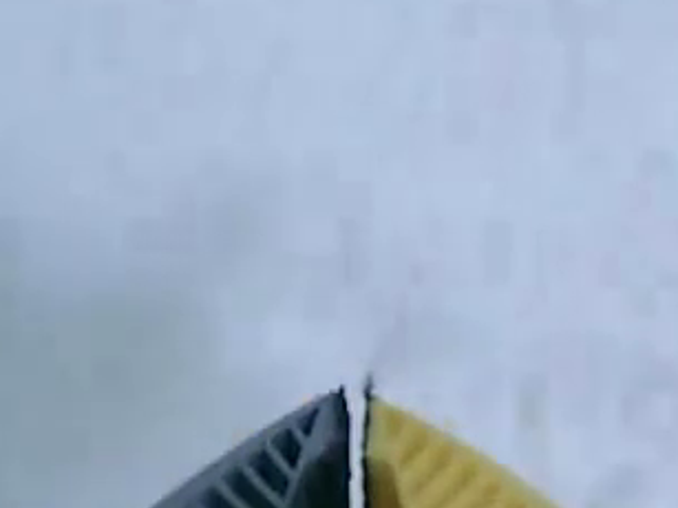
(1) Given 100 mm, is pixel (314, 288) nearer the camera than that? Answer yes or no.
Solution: No
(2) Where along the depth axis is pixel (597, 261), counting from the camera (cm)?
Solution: The distance between the lens and pixel (597, 261) is 16.6 cm.
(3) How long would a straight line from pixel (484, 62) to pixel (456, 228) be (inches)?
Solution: Measured point to point, pixel (484, 62) and pixel (456, 228) are 1.1 in apart.
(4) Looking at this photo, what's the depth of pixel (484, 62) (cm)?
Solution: Pixel (484, 62) sits 16.8 cm from the camera.
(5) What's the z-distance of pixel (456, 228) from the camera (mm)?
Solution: Along the camera's viewing axis, pixel (456, 228) is 167 mm out.
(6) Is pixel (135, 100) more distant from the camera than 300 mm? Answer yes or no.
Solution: No
